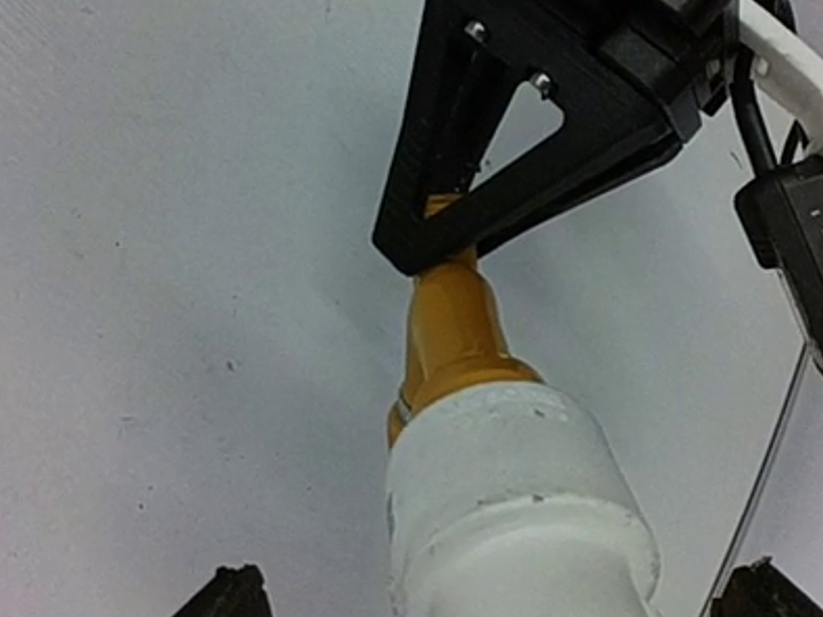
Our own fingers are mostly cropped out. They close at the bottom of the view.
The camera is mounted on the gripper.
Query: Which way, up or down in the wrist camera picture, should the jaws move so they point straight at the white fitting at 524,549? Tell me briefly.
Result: Up in the wrist-cam view.
